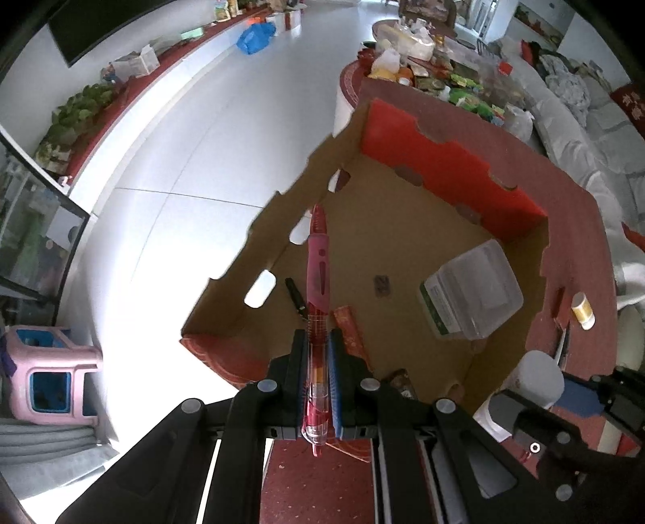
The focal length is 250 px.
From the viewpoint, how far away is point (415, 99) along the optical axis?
351 millimetres

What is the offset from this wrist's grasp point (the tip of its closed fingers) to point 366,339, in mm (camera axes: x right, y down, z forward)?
(47, 27, 95)

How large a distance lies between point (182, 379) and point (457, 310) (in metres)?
0.84

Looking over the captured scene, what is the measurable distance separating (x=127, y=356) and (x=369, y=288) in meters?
0.95

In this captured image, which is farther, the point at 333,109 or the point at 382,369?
the point at 333,109

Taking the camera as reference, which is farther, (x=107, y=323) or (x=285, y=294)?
(x=107, y=323)

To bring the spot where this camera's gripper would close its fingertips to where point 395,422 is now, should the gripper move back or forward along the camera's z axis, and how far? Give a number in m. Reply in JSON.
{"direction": "back", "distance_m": 0.072}

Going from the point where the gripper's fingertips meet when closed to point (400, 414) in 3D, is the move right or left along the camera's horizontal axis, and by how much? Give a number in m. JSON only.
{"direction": "right", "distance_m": 0.025}

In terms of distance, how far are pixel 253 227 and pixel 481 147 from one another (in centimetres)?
41.6

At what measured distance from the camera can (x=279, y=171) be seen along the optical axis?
939 mm

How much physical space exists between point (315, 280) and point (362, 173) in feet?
0.71

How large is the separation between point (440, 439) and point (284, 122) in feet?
4.15

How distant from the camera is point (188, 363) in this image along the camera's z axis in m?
0.72

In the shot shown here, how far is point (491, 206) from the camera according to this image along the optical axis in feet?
0.77

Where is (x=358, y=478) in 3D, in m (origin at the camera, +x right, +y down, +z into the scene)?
(0.043, 0.209, 0.186)

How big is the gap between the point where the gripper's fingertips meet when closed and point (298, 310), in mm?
99

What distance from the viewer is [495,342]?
0.20 metres

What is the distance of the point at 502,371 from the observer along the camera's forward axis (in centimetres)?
16.4

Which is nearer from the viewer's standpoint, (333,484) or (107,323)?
(333,484)

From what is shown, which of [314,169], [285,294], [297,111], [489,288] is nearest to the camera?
[489,288]

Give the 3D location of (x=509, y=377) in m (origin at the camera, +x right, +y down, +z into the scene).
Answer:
(0.166, 0.089, 0.151)

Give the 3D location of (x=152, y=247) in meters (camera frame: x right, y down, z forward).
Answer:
(-0.658, -0.107, 0.832)

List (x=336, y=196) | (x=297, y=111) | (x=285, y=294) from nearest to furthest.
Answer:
(x=285, y=294), (x=336, y=196), (x=297, y=111)

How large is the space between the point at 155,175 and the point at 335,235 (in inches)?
44.69

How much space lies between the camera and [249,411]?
6.3 centimetres

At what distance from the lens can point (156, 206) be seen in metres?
0.89

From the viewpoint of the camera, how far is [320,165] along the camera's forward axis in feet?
0.68
